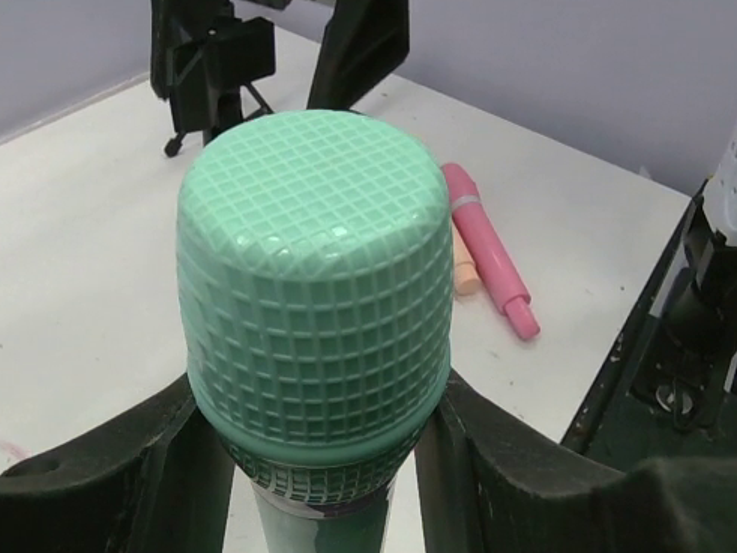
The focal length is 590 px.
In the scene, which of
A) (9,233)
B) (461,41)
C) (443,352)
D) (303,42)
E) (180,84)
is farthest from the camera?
(303,42)

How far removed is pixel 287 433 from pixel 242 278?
0.03 metres

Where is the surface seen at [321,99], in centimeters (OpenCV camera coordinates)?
(-2.2, -8.4, 28.0)

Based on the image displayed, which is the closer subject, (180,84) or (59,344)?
(180,84)

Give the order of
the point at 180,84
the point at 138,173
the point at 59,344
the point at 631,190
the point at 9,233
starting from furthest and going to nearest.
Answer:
the point at 631,190 > the point at 138,173 > the point at 9,233 > the point at 59,344 > the point at 180,84

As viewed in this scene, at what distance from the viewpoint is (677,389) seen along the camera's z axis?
523mm

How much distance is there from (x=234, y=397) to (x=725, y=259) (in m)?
0.49

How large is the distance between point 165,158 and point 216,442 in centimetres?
65.4

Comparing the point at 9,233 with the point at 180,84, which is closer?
the point at 180,84

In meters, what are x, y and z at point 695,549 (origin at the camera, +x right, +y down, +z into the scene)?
(0.019, 0.016, 0.034)

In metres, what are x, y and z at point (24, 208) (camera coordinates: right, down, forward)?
(-0.371, -0.074, 0.621)

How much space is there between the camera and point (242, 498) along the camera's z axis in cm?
42.6

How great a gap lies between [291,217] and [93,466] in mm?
41

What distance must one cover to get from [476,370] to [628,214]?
12.72 inches

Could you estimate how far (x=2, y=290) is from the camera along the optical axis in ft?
1.77

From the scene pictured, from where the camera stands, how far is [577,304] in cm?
59.8

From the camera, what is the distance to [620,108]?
0.79m

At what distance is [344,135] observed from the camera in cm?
8.6

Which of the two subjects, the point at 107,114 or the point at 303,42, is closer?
the point at 107,114

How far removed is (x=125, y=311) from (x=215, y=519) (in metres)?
0.47

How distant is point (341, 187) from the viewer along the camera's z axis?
7.7cm

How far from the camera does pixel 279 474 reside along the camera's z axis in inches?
3.80

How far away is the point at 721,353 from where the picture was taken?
1.767 ft
